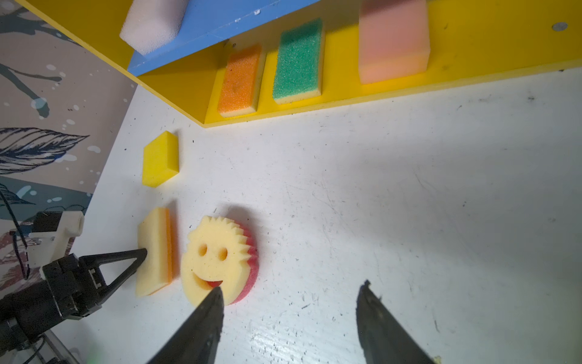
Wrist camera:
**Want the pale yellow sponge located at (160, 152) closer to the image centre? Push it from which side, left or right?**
left

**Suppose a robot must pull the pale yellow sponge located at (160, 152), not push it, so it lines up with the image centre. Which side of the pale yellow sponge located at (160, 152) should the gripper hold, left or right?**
right

